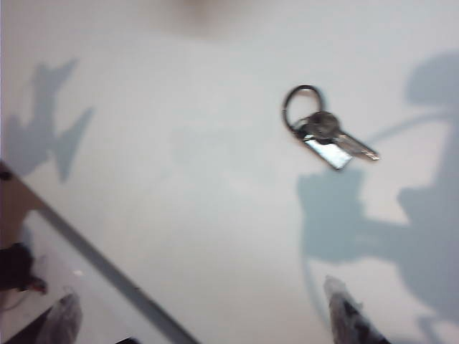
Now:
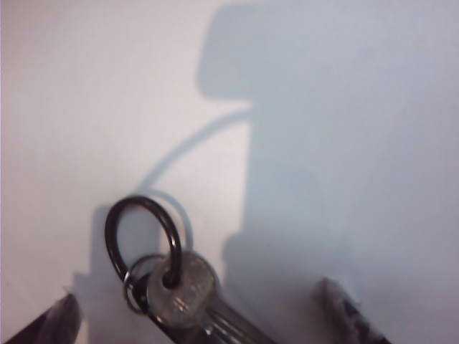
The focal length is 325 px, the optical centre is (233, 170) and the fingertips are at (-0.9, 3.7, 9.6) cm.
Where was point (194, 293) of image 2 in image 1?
[327, 126]
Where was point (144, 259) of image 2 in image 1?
[302, 119]
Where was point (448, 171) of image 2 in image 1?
out of view
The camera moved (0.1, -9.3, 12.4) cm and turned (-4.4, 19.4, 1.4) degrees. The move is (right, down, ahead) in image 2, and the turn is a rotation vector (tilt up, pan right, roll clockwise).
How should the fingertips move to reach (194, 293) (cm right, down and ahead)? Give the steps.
Same point in image 1: (327, 126)
Lens distortion: small
Corrected for the turn = (327, 126) rotated by (4.4, -19.4, -1.4) degrees = (214, 101)
Disparity in y = 101 − 293 = -192 px
Pixels from centre = 101 − 170 = -69 px
Depth = (focal length × move down − pixels from centre × move ahead) / disparity = (325 × (-9.3) − (-69) × 12.4) / (-192) = (-3022.5 − (-855.6)) / (-192) = -2166.9 / (-192) = 11.3 cm
Right of the camera = (x − centre x) × depth / focal length = (194 − 233) × 11.3 / 325 = -1.4 cm
Down from the camera = (y − centre y) × depth / focal length = (293 − 170) × 11.3 / 325 = 4.3 cm
From the fingertips = (right, down, depth) − fingertips = (-1.4, 4.3, 11.3) − (-0.9, 3.7, 9.6) = (-0.5, 0.6, 1.7) cm
Would closing now pinch that exact spot? maybe
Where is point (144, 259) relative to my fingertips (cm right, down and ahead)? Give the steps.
Same point in image 1: (302, 119)
Lens distortion: small
Corrected for the turn = (302, 119) rotated by (4.4, -19.4, -1.4) degrees = (189, 93)
Disparity in y = 93 − 259 = -166 px
Pixels from centre = 93 − 170 = -77 px
Depth = (focal length × move down − pixels from centre × move ahead) / disparity = (325 × (-9.3) − (-77) × 12.4) / (-166) = (-3022.5 − (-954.8)) / (-166) = -2067.7 / (-166) = 12.5 cm
Right of the camera = (x − centre x) × depth / focal length = (144 − 233) × 12.5 / 325 = -3.4 cm
Down from the camera = (y − centre y) × depth / focal length = (259 − 170) × 12.5 / 325 = 3.4 cm
From the fingertips = (right, down, depth) − fingertips = (-3.4, 3.4, 12.5) − (-0.9, 3.7, 9.6) = (-2.5, -0.3, 2.9) cm
Would closing now pinch that exact spot? no
